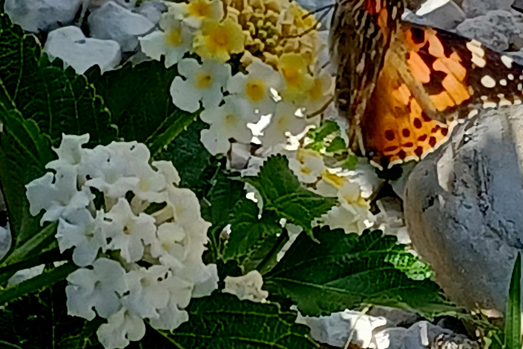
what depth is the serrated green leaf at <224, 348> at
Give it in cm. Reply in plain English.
The serrated green leaf at <224, 348> appears at a camera distance of 25.6 cm.

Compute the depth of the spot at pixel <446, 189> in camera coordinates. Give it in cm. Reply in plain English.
The z-distance from the camera to the spot at pixel <446, 189> is 37.5 cm.

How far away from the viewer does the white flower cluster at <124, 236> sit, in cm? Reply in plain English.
The image puts the white flower cluster at <124, 236> at a depth of 23.4 cm.

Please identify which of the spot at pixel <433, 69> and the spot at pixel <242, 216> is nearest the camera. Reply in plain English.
Looking at the spot at pixel <433, 69> and the spot at pixel <242, 216>, what sits nearer the lens is the spot at pixel <242, 216>.

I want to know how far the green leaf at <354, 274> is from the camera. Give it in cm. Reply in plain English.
Seen from the camera, the green leaf at <354, 274> lies at a depth of 28.8 cm.

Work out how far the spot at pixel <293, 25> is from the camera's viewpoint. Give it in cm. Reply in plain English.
The distance between the lens and the spot at pixel <293, 25> is 26.8 cm.

